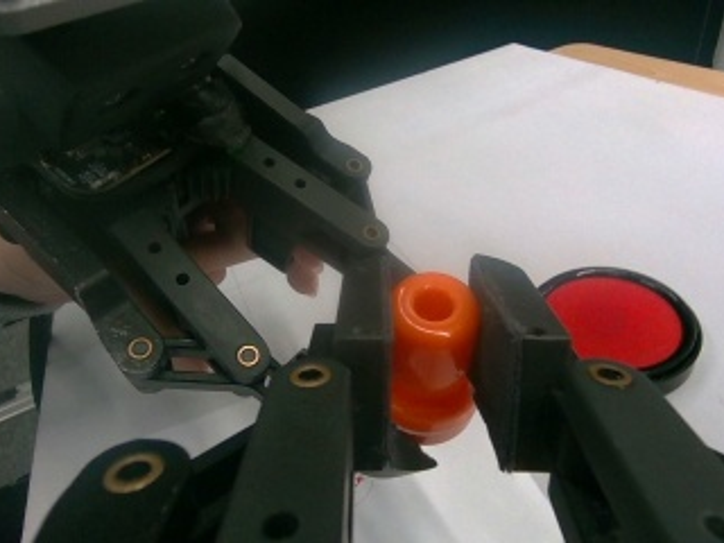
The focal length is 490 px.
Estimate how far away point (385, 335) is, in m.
0.073
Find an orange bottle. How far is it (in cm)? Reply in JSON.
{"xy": [435, 302], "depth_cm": 9.4}
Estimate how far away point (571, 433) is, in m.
0.066
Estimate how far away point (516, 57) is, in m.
0.520
